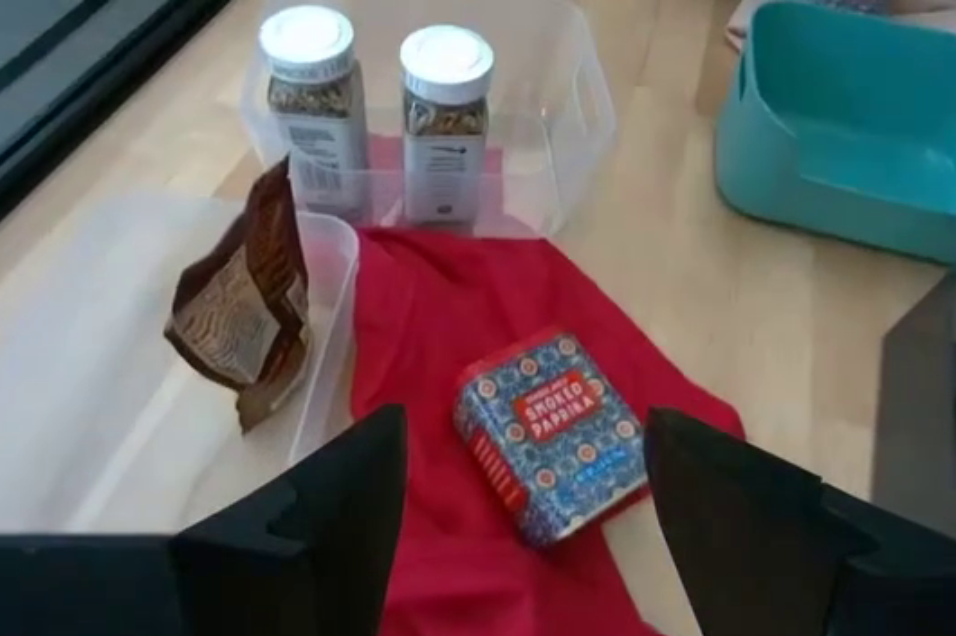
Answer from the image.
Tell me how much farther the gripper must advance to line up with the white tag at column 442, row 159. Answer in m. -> 0.219 metres.
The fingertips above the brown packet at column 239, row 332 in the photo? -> No.
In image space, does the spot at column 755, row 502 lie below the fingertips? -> Yes.
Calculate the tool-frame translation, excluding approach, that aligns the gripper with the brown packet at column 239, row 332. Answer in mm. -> Left: 100 millimetres and down: 26 millimetres.
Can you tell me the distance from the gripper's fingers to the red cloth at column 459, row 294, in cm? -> 21.8 centimetres.
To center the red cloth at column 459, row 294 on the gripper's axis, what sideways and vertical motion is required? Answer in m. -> Left: 0.010 metres and down: 0.037 metres.
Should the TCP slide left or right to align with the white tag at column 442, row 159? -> Left.
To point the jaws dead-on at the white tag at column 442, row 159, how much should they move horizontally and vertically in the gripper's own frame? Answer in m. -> Left: 0.019 metres and up: 0.036 metres.
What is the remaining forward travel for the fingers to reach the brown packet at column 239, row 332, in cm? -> 12.5 centimetres.
